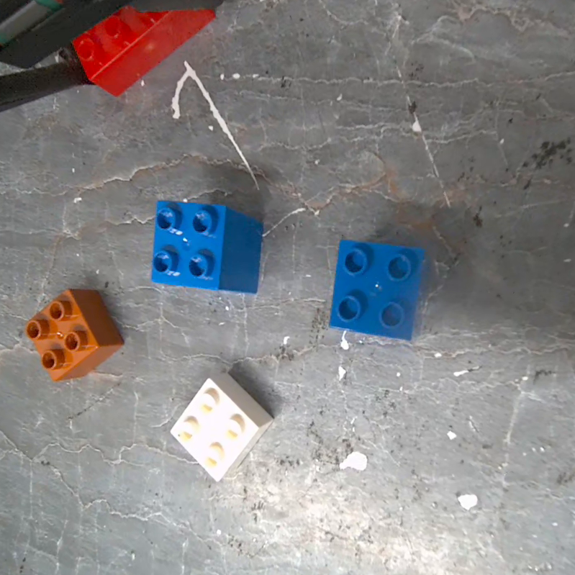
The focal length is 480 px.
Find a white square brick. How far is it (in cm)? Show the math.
Pixel: (222, 420)
Edges: (191, 454), (248, 395)
Apparent size = √((248 − 191)² + (454 − 395)²) = 82 px
Physical size ≈ 3.5 cm
Depth = focal length × physical size / apparent size = 480 × 3.5 / 82 = 20.5 cm
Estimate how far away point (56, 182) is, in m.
0.25
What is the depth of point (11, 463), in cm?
26.5
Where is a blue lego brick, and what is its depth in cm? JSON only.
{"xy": [208, 240], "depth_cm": 19.3}
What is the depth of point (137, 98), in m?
0.24
